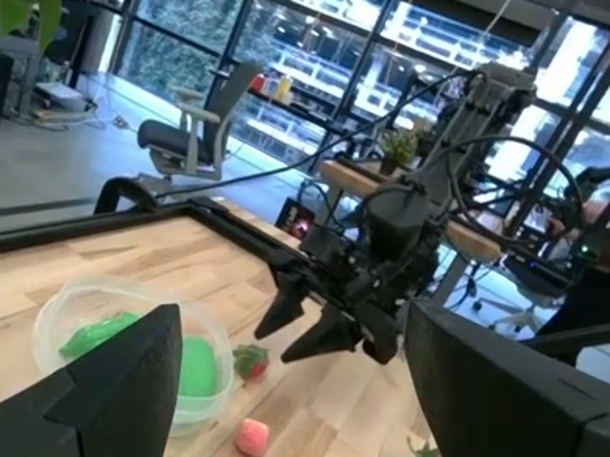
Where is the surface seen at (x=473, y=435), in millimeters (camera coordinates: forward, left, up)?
(82, -26, -33)

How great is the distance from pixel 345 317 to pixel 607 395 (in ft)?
1.53

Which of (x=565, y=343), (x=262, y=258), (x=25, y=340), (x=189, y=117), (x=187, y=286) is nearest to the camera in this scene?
(x=25, y=340)

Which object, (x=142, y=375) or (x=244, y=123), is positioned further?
(x=244, y=123)

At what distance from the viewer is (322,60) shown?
460.4 centimetres

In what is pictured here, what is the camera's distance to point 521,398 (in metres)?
0.07

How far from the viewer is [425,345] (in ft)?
0.32

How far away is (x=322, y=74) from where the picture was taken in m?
4.62

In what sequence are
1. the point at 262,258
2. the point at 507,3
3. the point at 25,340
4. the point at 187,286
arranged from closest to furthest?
the point at 25,340 → the point at 187,286 → the point at 262,258 → the point at 507,3

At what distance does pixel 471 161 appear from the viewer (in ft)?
2.25

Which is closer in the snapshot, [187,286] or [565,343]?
[187,286]

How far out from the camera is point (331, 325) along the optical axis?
536 millimetres

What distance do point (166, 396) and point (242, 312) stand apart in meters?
0.57

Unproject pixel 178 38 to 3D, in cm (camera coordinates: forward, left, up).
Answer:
(490.9, 125.8, 188.6)

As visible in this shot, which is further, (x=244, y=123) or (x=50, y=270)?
(x=244, y=123)

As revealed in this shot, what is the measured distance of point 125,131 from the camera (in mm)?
4739

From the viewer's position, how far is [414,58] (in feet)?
14.58

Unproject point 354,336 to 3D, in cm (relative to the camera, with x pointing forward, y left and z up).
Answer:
(54.2, -5.1, -11.4)

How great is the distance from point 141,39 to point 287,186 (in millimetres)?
2158

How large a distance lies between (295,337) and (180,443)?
0.28 m

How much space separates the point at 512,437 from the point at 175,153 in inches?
122.06

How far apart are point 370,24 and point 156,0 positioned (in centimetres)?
214.9

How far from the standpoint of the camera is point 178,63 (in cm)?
494.8
